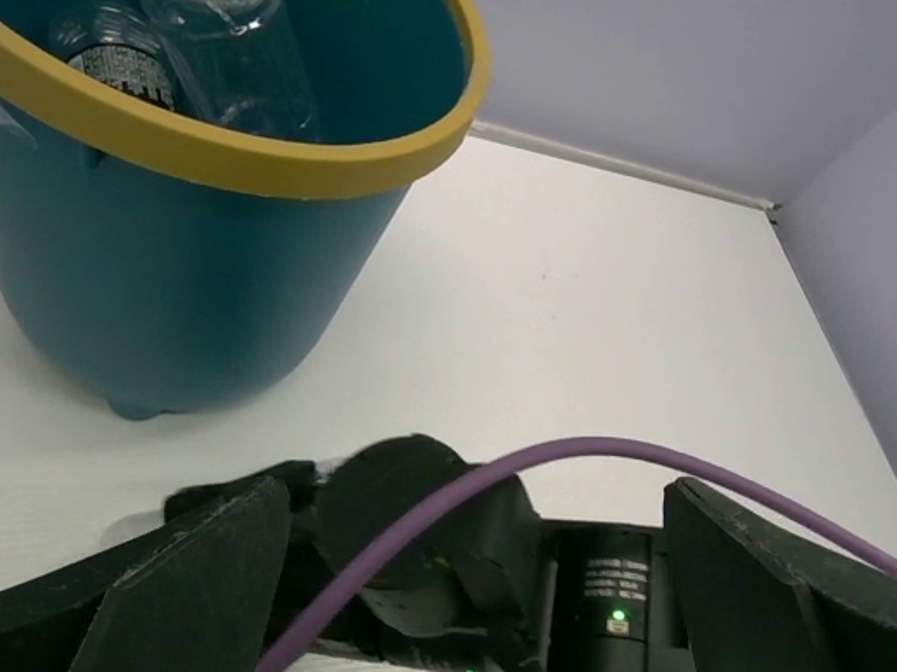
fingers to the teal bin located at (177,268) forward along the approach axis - 15.4 centimetres.
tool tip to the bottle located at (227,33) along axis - 26.1 centimetres.
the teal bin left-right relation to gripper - Left.
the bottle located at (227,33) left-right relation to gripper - Left.
